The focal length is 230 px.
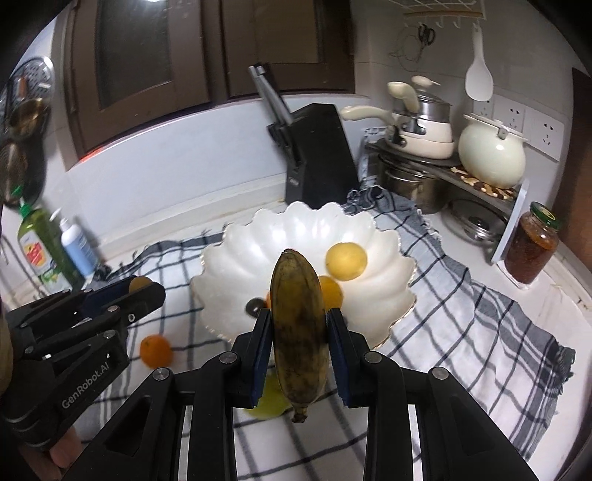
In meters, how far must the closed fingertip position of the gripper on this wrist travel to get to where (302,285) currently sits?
0.031

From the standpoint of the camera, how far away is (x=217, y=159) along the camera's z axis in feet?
1.481

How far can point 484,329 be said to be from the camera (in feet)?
0.779

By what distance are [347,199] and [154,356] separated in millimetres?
486

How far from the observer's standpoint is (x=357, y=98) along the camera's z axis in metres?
0.492

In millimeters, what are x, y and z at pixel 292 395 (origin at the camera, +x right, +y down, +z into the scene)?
(-4, 77, 108)

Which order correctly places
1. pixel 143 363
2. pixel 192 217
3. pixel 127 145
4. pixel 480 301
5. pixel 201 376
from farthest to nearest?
pixel 192 217
pixel 127 145
pixel 480 301
pixel 143 363
pixel 201 376

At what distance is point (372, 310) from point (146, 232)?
0.501 metres

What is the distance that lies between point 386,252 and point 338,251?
7.4cm

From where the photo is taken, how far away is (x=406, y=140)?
0.407m

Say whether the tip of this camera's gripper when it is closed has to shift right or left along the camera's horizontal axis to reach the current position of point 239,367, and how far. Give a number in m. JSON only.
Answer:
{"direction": "left", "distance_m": 0.024}

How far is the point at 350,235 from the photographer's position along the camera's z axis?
0.369 metres

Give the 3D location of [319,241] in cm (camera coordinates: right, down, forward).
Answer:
(3.4, -2.3, 38.6)

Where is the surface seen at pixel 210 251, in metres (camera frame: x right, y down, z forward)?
(-0.130, -0.005, 0.316)

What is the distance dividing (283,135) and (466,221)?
0.393m

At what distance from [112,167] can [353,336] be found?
53.9cm

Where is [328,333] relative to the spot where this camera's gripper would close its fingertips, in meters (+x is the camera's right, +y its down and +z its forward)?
(0.013, 0.003, -0.020)

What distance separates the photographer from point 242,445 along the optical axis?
6.73 inches

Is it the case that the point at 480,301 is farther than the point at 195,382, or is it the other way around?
the point at 480,301

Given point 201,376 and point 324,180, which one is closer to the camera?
point 201,376

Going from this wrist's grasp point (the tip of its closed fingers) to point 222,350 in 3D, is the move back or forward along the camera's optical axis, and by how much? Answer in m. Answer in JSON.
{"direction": "forward", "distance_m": 0.135}

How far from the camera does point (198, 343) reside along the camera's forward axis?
271 millimetres

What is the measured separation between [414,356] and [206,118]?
549 mm

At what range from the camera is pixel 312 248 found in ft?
1.262

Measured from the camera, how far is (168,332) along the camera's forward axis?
0.283 metres

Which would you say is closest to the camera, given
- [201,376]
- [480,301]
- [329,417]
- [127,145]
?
[201,376]

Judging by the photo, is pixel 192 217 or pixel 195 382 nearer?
pixel 195 382
